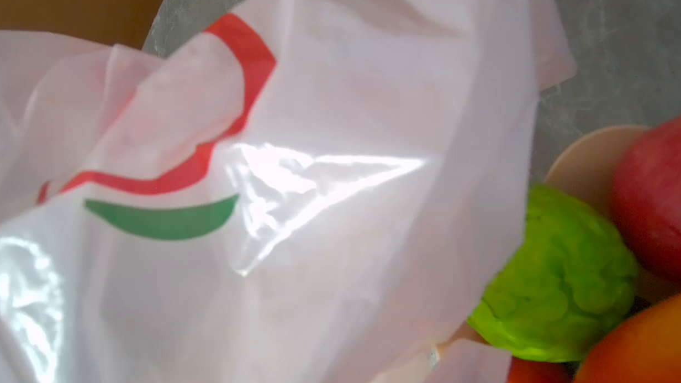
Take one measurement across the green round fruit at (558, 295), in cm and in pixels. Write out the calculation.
True size ≈ 5.8 cm
Opposite edges: (528, 359), (597, 213)
Apparent size = √((597 - 528)² + (359 - 213)²) = 161 px
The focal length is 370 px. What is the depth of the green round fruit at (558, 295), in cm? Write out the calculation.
Distance from the camera = focal length · true size / apparent size = 370 · 5.8 / 161 = 13.3 cm
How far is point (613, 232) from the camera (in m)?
0.137
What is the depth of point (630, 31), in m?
0.222
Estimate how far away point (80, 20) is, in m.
0.513
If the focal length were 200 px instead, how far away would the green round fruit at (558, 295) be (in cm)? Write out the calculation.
Distance from the camera = focal length · true size / apparent size = 200 · 5.8 / 161 = 7.2 cm
